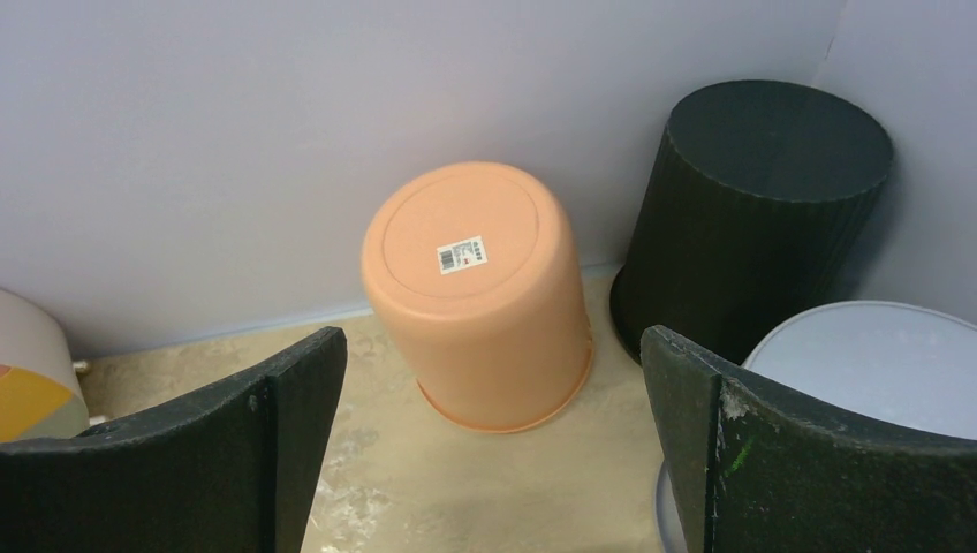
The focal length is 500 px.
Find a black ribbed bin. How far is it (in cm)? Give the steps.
Position in the image: (774, 158)
Edge pixels: (646, 197), (841, 262)
Apparent span = sqrt((841 - 646)^2 + (262 - 197)^2) = 206 px
Physical span: about 18.1 cm
Depth = focal length * physical span / apparent span = 500 * 18.1 / 206 = 43.9 cm
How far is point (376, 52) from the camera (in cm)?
44.8
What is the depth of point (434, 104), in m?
0.495
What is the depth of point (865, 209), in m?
0.402
